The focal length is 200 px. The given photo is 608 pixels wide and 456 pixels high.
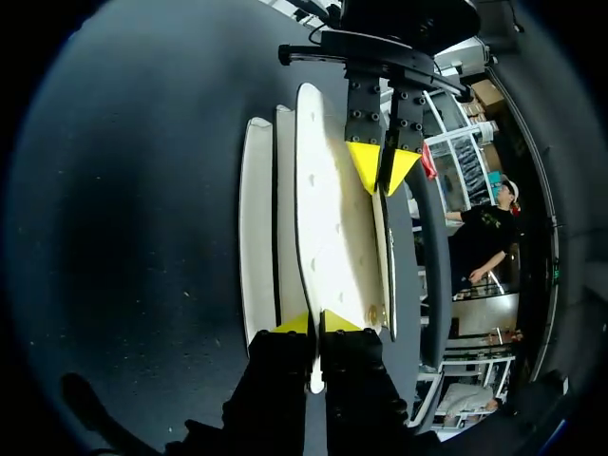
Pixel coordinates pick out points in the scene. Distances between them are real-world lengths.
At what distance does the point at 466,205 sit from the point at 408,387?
2454 millimetres

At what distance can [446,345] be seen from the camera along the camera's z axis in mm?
2152

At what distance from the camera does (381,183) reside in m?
0.137

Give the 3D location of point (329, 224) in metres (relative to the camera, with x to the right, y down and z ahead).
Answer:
(0.009, -0.006, 0.122)

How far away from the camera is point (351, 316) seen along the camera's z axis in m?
0.137

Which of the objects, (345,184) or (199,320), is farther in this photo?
(345,184)

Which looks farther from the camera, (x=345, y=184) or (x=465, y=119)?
(x=465, y=119)

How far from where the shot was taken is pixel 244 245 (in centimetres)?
13.1

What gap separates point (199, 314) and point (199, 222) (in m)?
0.057

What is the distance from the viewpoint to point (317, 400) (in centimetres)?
15.3

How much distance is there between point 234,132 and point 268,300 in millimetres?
133

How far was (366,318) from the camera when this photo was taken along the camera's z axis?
15.3cm

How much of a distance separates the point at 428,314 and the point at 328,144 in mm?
1054

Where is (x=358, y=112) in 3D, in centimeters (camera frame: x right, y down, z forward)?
(2.9, -8.0, 11.1)

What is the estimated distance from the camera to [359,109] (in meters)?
0.111

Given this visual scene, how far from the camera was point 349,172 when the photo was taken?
6.02 inches

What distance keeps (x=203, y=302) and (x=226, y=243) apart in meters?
0.041

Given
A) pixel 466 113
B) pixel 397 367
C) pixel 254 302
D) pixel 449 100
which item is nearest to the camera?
pixel 254 302

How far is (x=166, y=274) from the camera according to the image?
90 mm

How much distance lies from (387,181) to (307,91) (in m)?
0.088

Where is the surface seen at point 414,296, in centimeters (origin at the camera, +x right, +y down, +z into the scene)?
(23.8, 14.6, 42.1)

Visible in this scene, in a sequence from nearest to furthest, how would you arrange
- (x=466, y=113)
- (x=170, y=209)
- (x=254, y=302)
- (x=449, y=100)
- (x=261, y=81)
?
(x=170, y=209) < (x=254, y=302) < (x=261, y=81) < (x=466, y=113) < (x=449, y=100)
